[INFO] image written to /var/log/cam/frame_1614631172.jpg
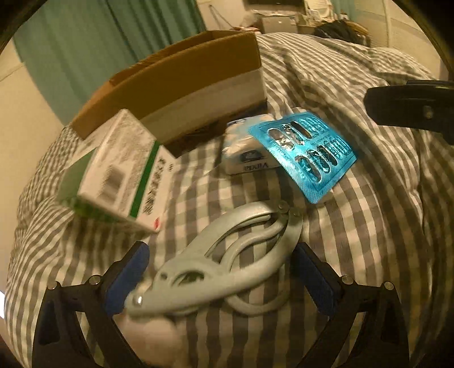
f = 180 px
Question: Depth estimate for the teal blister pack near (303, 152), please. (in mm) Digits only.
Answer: 109

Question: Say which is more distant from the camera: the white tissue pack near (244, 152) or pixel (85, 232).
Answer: pixel (85, 232)

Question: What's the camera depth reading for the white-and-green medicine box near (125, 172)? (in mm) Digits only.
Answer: 110

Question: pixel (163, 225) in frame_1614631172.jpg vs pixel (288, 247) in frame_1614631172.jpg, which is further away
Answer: pixel (163, 225) in frame_1614631172.jpg

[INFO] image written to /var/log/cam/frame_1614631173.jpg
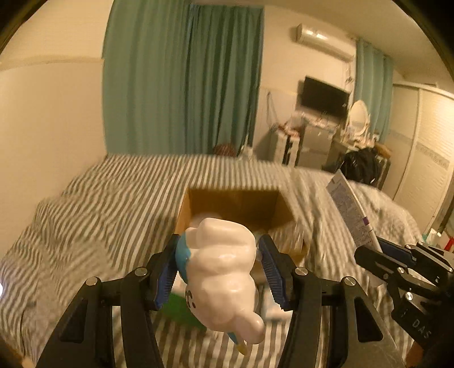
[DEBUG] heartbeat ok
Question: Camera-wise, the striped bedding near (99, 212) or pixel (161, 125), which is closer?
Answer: striped bedding near (99, 212)

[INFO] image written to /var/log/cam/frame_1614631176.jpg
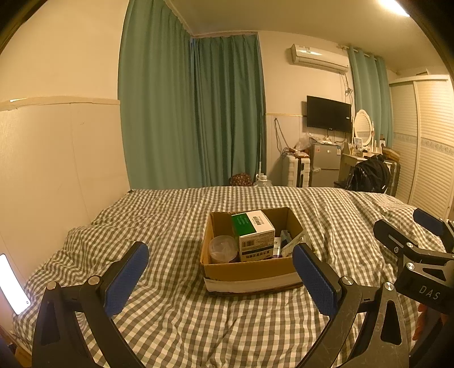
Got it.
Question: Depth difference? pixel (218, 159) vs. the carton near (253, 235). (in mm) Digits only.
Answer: 2129

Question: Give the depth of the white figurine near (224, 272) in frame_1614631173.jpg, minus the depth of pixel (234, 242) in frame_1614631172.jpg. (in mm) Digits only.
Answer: -28

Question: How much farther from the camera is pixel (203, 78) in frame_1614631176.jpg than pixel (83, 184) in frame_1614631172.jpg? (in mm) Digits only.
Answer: 1997

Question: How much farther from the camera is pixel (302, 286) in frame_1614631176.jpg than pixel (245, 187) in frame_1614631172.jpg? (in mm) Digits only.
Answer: 196

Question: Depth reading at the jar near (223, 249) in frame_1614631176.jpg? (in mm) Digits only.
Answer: 364

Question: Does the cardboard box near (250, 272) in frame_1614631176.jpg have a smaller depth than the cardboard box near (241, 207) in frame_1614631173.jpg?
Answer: yes

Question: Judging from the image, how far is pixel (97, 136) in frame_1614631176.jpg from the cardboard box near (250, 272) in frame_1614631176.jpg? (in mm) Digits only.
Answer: 771

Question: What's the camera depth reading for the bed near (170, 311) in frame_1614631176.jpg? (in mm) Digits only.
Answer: 257

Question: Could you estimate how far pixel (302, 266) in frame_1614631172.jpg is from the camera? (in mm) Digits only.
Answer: 88

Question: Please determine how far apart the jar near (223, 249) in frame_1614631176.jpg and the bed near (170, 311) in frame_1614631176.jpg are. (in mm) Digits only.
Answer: 173

